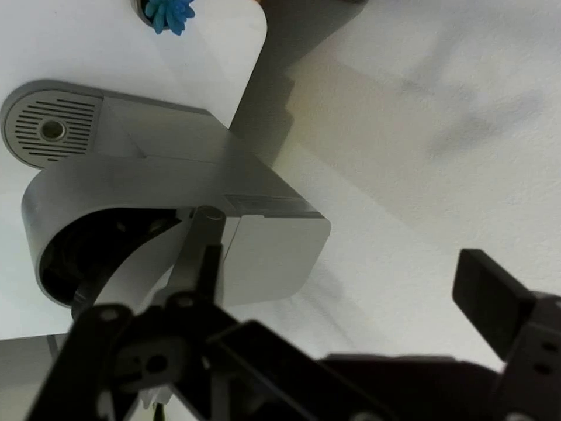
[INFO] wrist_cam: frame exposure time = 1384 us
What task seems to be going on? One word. Coffee-making
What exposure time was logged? 1384 us
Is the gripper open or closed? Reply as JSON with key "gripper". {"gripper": "open"}
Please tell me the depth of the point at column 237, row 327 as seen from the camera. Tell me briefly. The point at column 237, row 327 sits 4 inches from the camera.
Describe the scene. A gray machine with a round slotted tray and a dark opening sits on a white surface, with part of a spiky blue object near the top edge. Black gripper parts reach in from the bottom and right, in front of a plain pale surface with soft shadows.
